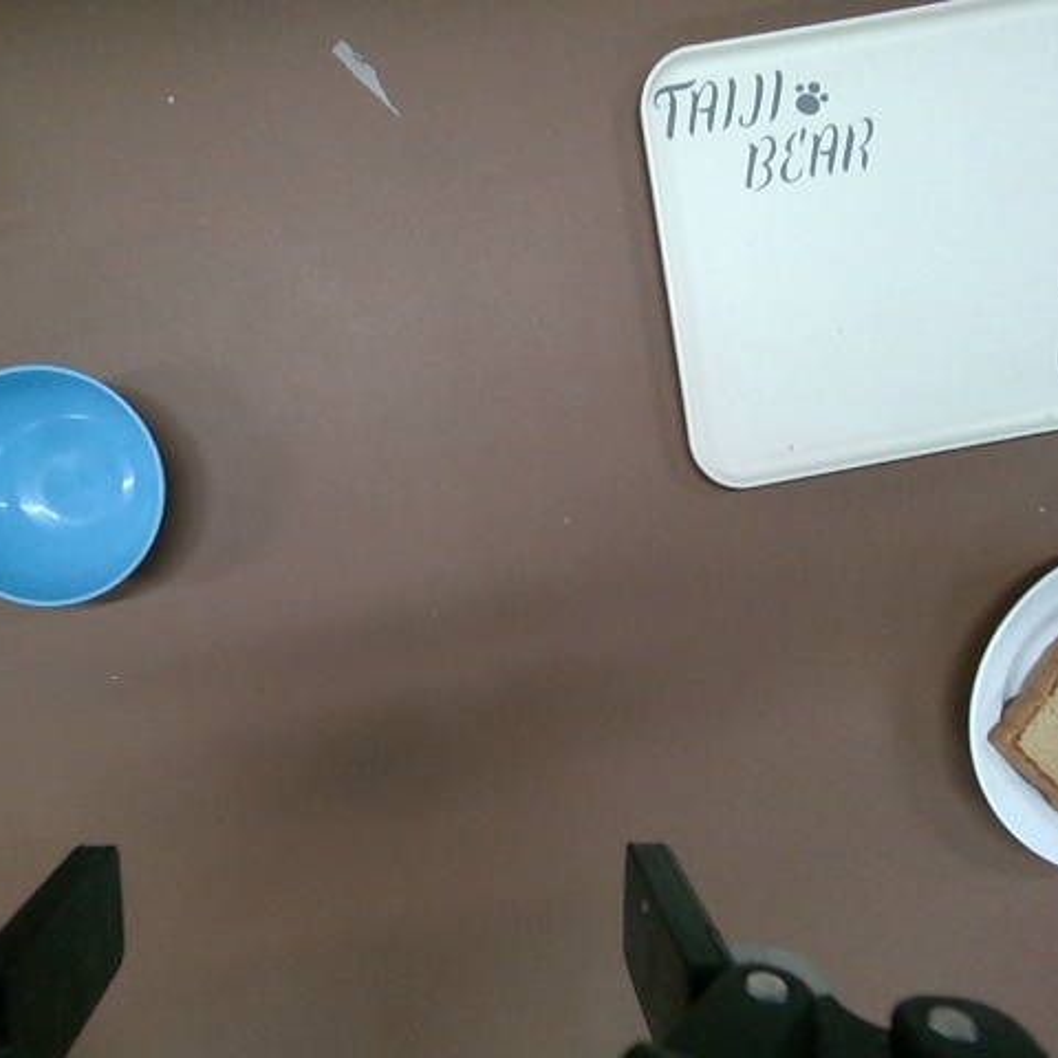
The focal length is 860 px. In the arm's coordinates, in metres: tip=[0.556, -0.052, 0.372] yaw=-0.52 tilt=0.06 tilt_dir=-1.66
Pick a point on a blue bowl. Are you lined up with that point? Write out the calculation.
Blue bowl: at (38, 468)
Going straight down, the gripper lands at: (398, 553)
Error right in the image: about -0.212 m
Error up in the image: about 0.057 m
Image right, in the arm's axes = (cos(yaw), sin(yaw)) = (cos(-0.52), sin(-0.52)) = (0.868, -0.497)
Image up, in the arm's axes = (-sin(yaw), cos(yaw)) = (0.497, 0.868)
Move = error right * image right + error up * image up = -0.212 * (0.868, -0.497) + 0.057 * (0.497, 0.868) = (-0.156, 0.155) m
Target = tip + move = (0.556, -0.052) + (-0.156, 0.155) = (0.400, 0.103) m
Length of the move = sqrt((-0.156)^2 + 0.155^2) = 0.220 m
Lined up (within 0.02 m)? 0.220 >= 0.02, so no
